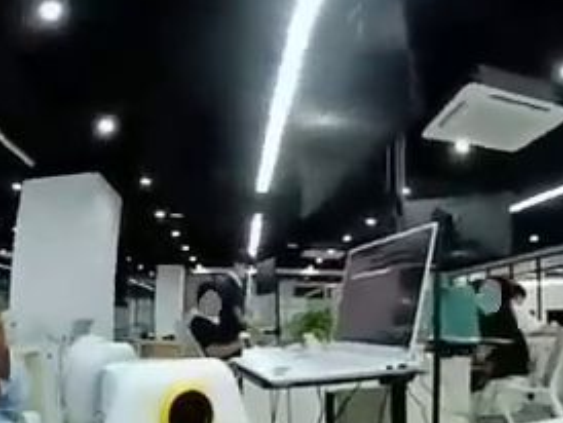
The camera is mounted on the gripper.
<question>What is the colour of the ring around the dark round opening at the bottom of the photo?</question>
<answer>Yellow</answer>
<question>Where along the depth axis is the surface at <430, 261>, counting from the camera?</question>
<answer>0.68 metres.</answer>
<question>Need depth of the surface at <282, 122> from the camera.</question>
<answer>3.55 metres.</answer>
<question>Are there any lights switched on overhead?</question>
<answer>Yes, several lights overhead are switched on.</answer>
<question>what depth is the spot at pixel <389, 290> at</question>
<answer>0.78 metres.</answer>
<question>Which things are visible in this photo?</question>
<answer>The photo shows people, desks, a large dark screen, a green plant, white pillars, chairs, ceiling lights and a white ceiling unit.</answer>
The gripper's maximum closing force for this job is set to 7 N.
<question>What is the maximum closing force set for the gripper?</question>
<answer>7 N</answer>
<question>How far is the surface at <64, 189> from me, looking through this camera?</question>
<answer>4.58 metres.</answer>
